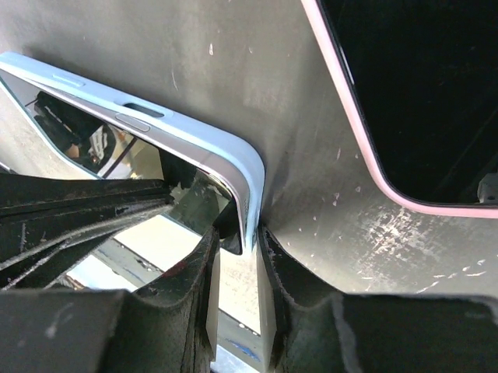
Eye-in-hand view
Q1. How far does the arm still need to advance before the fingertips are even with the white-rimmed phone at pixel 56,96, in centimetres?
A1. 3.5 centimetres more.

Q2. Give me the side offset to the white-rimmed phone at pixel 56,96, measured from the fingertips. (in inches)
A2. Approximately 3.1 inches to the left.

